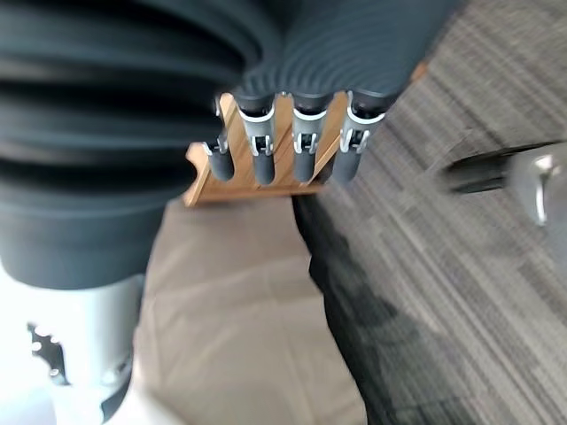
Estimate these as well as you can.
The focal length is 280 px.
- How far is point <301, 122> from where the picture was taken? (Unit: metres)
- I'd estimate 0.15 metres.
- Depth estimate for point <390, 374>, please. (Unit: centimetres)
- About 69 centimetres from the camera.
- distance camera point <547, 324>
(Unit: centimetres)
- 47 centimetres.
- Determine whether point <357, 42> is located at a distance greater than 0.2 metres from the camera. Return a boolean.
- False
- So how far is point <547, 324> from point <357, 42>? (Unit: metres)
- Around 0.64 metres.
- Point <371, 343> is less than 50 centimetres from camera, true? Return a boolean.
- False
